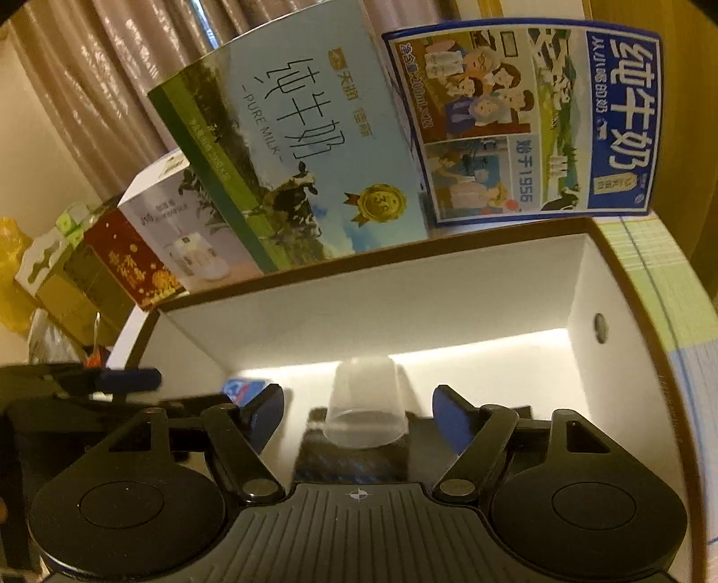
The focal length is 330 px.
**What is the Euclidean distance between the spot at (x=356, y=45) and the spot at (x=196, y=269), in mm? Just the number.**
327

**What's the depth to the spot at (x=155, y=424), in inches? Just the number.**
2.9

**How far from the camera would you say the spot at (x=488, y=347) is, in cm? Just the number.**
26.0

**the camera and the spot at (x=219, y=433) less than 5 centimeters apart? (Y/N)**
N

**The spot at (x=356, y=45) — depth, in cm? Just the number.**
19.5

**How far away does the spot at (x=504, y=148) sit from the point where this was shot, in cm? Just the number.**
28.0

